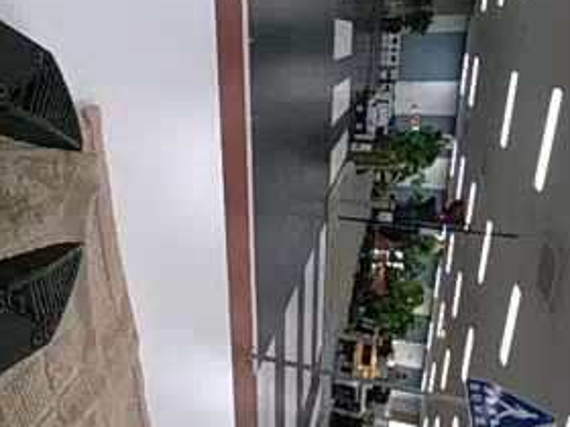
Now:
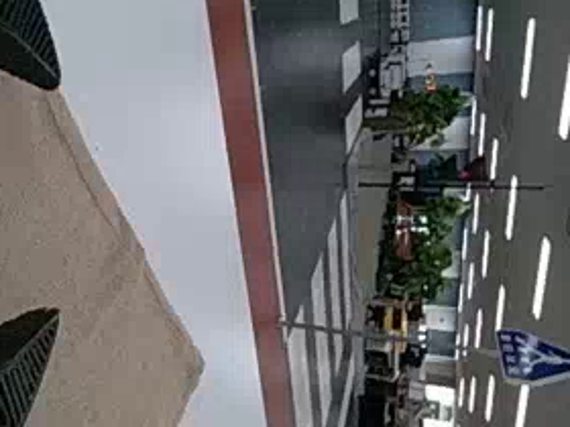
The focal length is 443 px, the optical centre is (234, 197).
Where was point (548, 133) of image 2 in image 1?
[524, 184]
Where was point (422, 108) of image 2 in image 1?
[405, 147]
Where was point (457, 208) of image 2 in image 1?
[432, 247]
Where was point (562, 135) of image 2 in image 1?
[538, 188]
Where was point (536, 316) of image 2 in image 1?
[502, 362]
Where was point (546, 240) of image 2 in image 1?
[517, 289]
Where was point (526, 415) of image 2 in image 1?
out of view
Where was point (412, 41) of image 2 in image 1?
[399, 81]
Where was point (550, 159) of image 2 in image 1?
[525, 210]
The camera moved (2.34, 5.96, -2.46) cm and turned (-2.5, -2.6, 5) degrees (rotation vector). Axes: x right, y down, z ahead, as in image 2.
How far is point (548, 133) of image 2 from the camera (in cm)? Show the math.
Match in image 1: (524, 184)
Lens distortion: small
Corrected for the turn = (524, 184) rotated by (2.5, 2.6, -5) degrees = (551, 137)
Disparity in y = 137 - 133 = 4 px, too small to triangulate
Depth by eye: about 598.5 cm
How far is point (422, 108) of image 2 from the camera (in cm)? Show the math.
Match in image 1: (405, 147)
Lens distortion: small
Corrected for the turn = (405, 147) rotated by (2.5, 2.6, -5) degrees = (424, 110)
Disparity in x = 424 - 422 = 2 px, too small to triangulate
Depth by eye: about 856.1 cm
